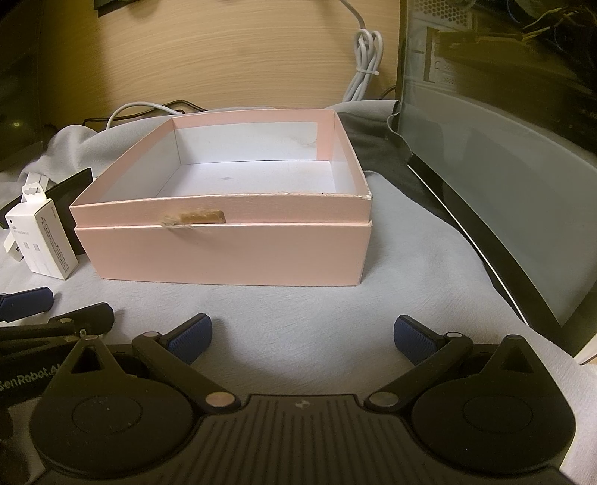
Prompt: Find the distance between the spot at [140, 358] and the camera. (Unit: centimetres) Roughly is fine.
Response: 7 centimetres.

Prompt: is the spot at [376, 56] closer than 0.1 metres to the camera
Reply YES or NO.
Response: NO.

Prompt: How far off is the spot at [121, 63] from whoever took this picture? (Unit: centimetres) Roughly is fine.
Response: 32 centimetres.

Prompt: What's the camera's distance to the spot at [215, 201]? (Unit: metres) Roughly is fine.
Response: 0.14 metres.

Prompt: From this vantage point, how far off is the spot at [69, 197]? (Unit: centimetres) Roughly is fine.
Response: 18 centimetres.

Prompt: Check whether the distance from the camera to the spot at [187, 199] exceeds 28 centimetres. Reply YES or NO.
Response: NO.

